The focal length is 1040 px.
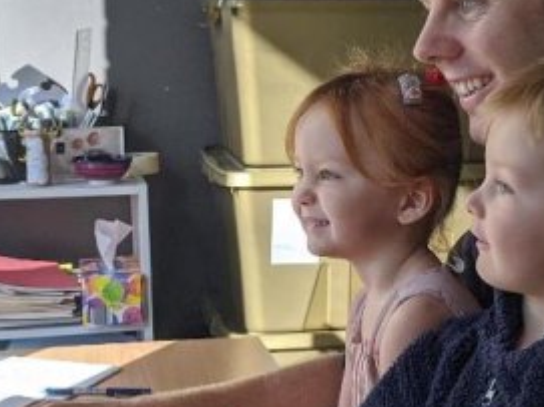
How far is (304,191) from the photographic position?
1383mm

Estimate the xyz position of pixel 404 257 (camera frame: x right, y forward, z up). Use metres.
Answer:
(0.17, 1.38, -0.07)

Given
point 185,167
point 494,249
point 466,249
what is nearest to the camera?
point 494,249

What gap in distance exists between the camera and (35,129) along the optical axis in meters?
2.55

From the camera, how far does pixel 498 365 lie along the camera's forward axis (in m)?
0.96

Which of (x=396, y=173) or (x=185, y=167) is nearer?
(x=396, y=173)

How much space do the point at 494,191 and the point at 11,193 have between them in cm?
169

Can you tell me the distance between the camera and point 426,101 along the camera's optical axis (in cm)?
135

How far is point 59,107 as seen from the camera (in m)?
2.74

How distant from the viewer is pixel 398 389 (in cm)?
108

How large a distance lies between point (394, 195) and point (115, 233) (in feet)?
4.65

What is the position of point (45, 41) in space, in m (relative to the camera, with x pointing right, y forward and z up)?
(-0.63, 2.85, 0.46)

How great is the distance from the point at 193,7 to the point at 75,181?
665mm

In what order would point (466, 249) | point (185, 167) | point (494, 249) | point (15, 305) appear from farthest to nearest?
point (185, 167) → point (15, 305) → point (466, 249) → point (494, 249)

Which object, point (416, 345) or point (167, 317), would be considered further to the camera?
point (167, 317)

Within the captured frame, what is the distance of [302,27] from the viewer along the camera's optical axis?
2.57 meters

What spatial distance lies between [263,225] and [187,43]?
634 millimetres

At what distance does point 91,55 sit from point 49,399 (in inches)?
70.4

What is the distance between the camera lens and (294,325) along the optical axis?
8.74ft

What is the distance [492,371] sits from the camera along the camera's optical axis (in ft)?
3.23

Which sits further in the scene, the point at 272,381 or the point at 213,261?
the point at 213,261

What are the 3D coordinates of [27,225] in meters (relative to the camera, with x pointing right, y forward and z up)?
(-0.69, 2.87, -0.06)

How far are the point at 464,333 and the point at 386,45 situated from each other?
1602 millimetres
